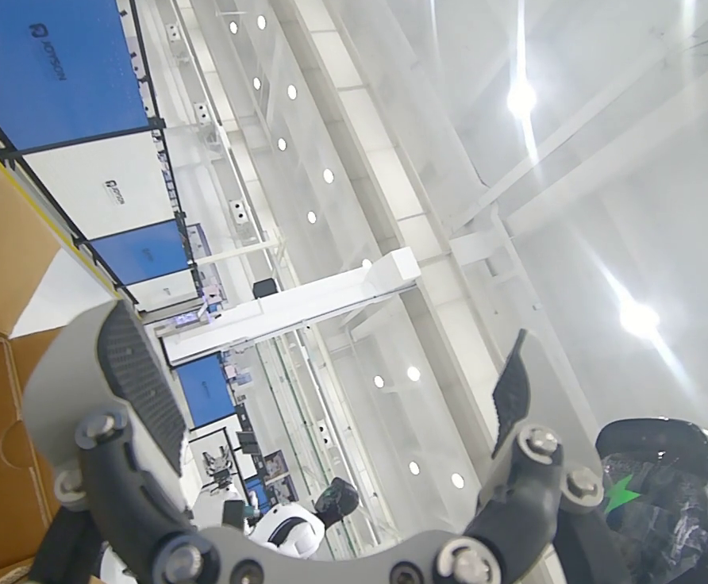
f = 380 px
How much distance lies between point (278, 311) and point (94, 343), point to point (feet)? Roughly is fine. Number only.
19
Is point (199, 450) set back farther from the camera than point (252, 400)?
Nope.
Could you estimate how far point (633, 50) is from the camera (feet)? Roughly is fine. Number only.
11
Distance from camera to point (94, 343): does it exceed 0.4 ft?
Nope.
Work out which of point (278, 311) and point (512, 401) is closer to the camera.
point (512, 401)
